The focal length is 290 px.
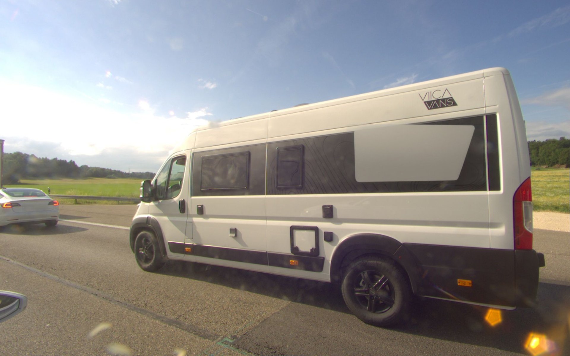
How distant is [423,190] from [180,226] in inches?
141

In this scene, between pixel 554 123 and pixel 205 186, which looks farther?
pixel 205 186

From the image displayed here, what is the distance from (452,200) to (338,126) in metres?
1.38

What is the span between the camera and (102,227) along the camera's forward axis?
35.2 ft

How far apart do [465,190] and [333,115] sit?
1543 millimetres

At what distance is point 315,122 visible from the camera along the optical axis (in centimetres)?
354

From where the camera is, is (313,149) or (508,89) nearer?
(508,89)

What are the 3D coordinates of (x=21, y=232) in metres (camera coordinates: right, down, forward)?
(-8.73, 1.55, 9.62)

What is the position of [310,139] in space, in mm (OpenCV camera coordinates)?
(295, -503, 3489)

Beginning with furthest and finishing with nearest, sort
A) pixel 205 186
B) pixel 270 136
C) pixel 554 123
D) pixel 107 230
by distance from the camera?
pixel 107 230 → pixel 205 186 → pixel 270 136 → pixel 554 123

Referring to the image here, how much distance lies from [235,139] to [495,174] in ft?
10.1

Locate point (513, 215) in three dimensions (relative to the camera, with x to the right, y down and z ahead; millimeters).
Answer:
(1931, 264, 2467)

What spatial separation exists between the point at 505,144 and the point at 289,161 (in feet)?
7.61

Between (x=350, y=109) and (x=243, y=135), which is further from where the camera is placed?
(x=243, y=135)

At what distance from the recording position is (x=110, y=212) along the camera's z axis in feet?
52.6

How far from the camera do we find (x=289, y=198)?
361cm

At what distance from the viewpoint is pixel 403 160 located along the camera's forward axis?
317 cm

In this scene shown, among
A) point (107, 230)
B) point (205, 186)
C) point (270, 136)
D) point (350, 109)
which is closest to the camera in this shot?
point (350, 109)

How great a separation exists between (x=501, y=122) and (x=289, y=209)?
7.46ft

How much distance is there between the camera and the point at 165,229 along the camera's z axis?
4876 mm

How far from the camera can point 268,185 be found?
379 cm

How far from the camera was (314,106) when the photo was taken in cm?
358

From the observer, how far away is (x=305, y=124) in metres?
3.59
